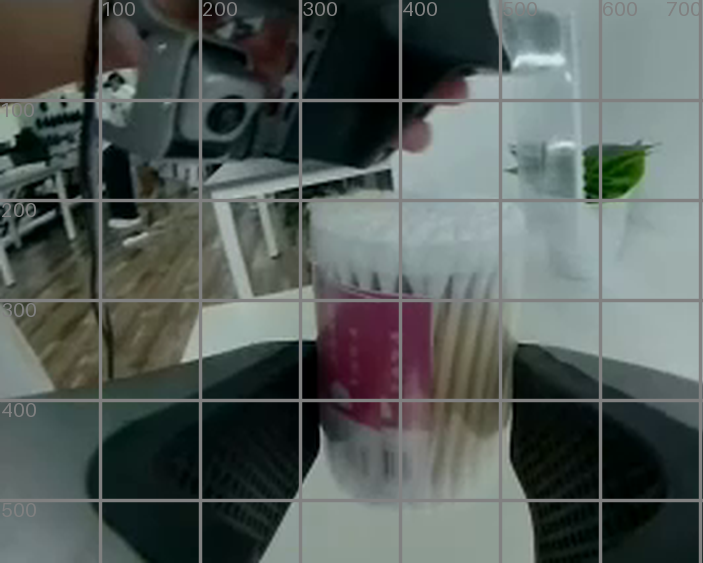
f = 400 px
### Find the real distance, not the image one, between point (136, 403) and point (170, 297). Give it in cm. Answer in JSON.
{"answer_cm": 280}

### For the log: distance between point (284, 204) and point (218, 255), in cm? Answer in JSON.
{"answer_cm": 99}

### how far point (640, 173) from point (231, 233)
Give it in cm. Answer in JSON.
{"answer_cm": 139}

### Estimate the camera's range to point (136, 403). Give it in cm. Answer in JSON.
{"answer_cm": 7}

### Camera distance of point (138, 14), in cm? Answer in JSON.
{"answer_cm": 11}

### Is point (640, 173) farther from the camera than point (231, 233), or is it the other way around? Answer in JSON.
{"answer": "point (231, 233)"}

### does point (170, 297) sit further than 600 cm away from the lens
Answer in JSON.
{"answer": false}

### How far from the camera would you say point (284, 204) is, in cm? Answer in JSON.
{"answer_cm": 391}

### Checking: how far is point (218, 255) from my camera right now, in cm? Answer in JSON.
{"answer_cm": 317}

